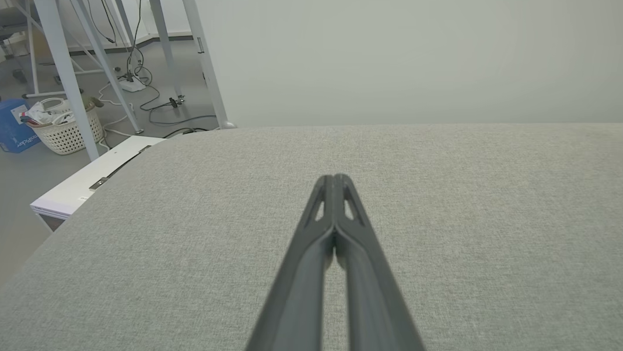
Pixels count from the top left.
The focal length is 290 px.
Question: Which one's nearer, the spot at x=247, y=183 or the spot at x=285, y=118?
Answer: spot at x=247, y=183

Question: What's the range from the camera to the spot at x=518, y=37 in cm?
Answer: 51.7

Question: Figure out whether the spot at x=117, y=141 or the spot at x=270, y=118 is nearer the camera.
Answer: spot at x=270, y=118

Question: what depth is the spot at x=468, y=35 at
(in cm)
Answer: 53.2

Question: Can you tell if the spot at x=46, y=145 is more than 58cm away from the camera?
Answer: Yes.

